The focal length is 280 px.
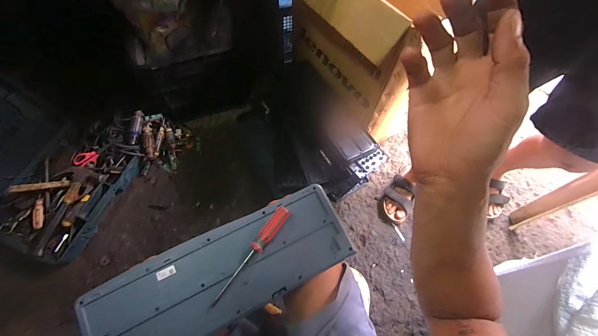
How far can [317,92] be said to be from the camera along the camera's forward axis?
0.974m

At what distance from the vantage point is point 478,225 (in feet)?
0.877

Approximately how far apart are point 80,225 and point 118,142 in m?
0.289

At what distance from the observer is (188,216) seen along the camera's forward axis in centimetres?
94.4

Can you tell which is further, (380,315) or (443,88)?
(380,315)

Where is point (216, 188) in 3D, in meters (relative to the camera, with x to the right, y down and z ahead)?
(-0.296, 0.073, 1.018)

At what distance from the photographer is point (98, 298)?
16.92 inches

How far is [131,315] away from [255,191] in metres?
0.577

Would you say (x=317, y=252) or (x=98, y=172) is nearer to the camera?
(x=317, y=252)

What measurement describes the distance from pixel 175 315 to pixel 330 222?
0.942ft

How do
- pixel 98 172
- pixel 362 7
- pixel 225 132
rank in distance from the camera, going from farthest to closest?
pixel 225 132 → pixel 98 172 → pixel 362 7

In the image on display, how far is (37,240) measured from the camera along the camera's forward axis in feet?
2.694

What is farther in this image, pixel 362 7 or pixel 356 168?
pixel 356 168

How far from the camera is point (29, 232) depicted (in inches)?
32.77

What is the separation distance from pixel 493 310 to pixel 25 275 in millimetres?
1082

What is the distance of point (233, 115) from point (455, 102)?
98.0cm

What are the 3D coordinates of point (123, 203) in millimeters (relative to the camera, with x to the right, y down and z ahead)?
(-573, 116, 923)

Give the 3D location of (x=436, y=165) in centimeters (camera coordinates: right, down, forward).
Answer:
(11.9, -0.2, 24.5)

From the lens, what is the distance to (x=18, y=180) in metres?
0.835

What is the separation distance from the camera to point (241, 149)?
1.065 meters

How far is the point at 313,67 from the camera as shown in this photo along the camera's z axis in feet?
3.360

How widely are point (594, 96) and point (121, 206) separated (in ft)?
3.678

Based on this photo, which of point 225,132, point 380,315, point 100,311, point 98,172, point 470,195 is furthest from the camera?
point 225,132
